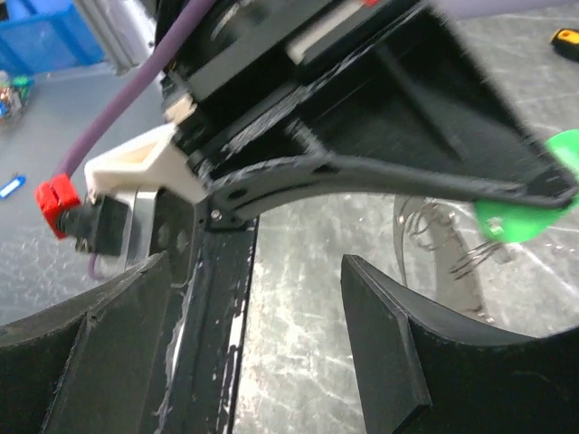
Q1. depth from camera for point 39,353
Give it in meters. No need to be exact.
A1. 0.06m.

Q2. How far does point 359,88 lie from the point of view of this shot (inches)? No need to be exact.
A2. 6in.

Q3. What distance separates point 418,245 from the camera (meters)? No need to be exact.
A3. 0.41m.

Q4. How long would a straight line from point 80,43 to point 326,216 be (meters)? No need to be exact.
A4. 0.59m.

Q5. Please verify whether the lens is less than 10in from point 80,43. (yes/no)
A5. No.

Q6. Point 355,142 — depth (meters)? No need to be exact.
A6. 0.14m.

